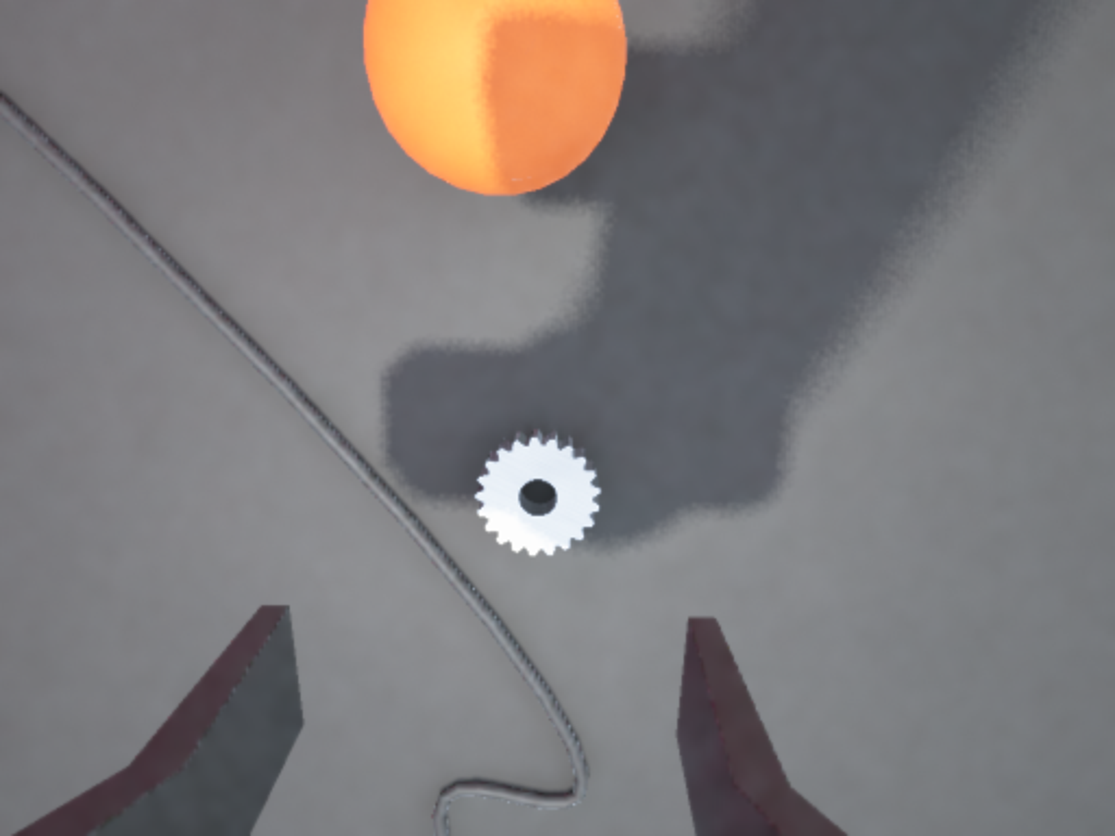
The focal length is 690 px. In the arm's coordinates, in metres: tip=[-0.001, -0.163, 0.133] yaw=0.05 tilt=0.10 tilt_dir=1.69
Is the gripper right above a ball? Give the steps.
Ball: at (495, 85)
Going straight down, the gripper lands at: (533, 449)
Gap right in the image: about -0.007 m
Gap up in the image: about 0.097 m
Image right, in the arm's axes = (cos(yaw), sin(yaw)) = (cos(0.05), sin(0.05)) = (0.999, 0.050)
Image up, in the arm's axes = (-sin(yaw), cos(yaw)) = (-0.050, 0.999)
Move = gap right * image right + gap up * image up = -0.007 * (0.999, 0.050) + 0.097 * (-0.050, 0.999) = (-0.012, 0.097) m
New position = tip + move = (-0.001, -0.163) + (-0.012, 0.097) = (-0.013, -0.066) m
Distance to move = sqrt((-0.012)^2 + 0.097^2) = 0.098 m
Lined up (within 0.02 m)? 0.098 >= 0.02, so no
